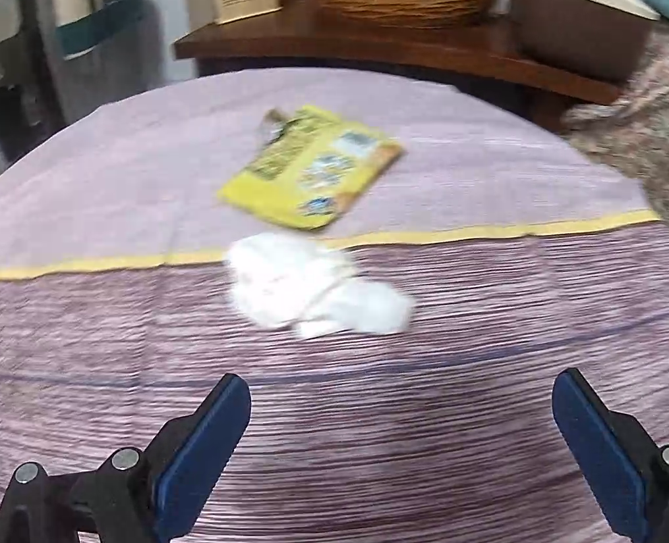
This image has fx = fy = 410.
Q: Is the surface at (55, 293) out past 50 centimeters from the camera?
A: No
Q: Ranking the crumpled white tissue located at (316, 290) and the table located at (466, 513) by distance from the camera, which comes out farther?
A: The crumpled white tissue
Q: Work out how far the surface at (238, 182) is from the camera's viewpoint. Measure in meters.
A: 0.290 meters
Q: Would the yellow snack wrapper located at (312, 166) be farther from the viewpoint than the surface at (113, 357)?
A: Yes
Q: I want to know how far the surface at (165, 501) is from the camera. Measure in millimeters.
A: 66 millimeters
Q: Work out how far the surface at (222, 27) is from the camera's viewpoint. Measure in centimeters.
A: 66.9 centimeters
